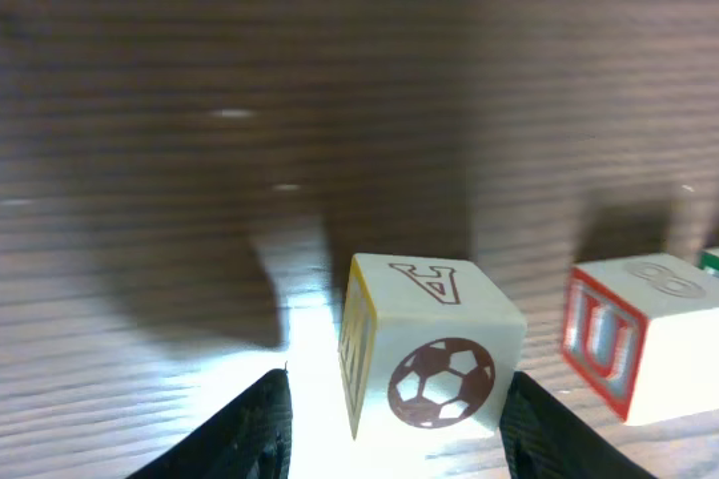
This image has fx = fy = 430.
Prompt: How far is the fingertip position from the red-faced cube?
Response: approx. 60 millimeters

